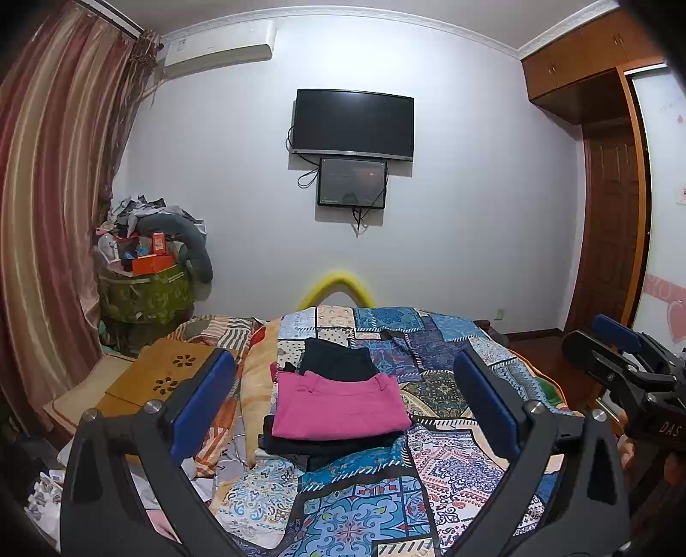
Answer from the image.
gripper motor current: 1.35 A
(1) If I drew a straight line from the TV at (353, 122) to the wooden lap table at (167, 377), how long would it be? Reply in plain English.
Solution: approx 1.53 m
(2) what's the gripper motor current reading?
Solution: The gripper motor current is 1.35 A.
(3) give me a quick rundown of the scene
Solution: It's a bedroom with a patchwork-covered bed, and a pink garment is stacked with dark ones on top of it. Two screens and an air conditioner are mounted on the white wall behind. There are striped curtains and a pile of stuff on the left, and wooden cabinets and a door on the right.
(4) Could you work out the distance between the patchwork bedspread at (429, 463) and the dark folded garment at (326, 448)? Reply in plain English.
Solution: Estimated: 0.19 m.
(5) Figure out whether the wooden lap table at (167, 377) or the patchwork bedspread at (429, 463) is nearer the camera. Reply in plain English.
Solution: The patchwork bedspread is closer to the camera.
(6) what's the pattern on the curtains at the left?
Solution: They have vertical stripes in reddish and beige tones.
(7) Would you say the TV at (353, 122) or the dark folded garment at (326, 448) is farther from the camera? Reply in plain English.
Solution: The TV, it's more distant.
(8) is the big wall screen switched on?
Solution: No, the screen is dark.
